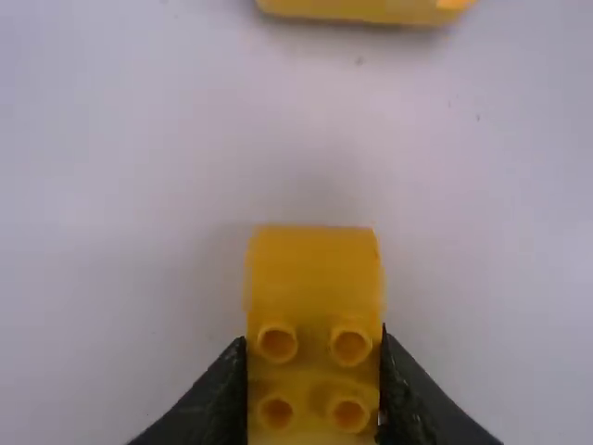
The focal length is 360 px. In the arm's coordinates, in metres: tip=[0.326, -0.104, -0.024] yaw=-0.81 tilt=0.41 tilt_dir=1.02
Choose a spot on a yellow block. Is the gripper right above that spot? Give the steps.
Yellow block: pixel (315, 362)
Where the gripper would land: (306, 357)
Gap right in the picture: about 0.003 m
Gap up in the picture: about 0.005 m
Picture right, in the arm's axes = (cos(yaw), sin(yaw)) = (cos(-0.81), sin(-0.81)) = (0.689, -0.724)
Picture up, in the arm's axes = (-sin(yaw), cos(yaw)) = (0.724, 0.689)
Move = gap right * picture right + gap up * picture up = 0.003 * (0.689, -0.724) + 0.005 * (0.724, 0.689) = (0.006, 0.001) m
Goal = tip + move = (0.326, -0.104) + (0.006, 0.001) = (0.332, -0.103) m
Length of the move = sqrt(0.006^2 + 0.001^2) = 0.006 m
Lined up (within 0.02 m)? 0.006 < 0.02, so yes
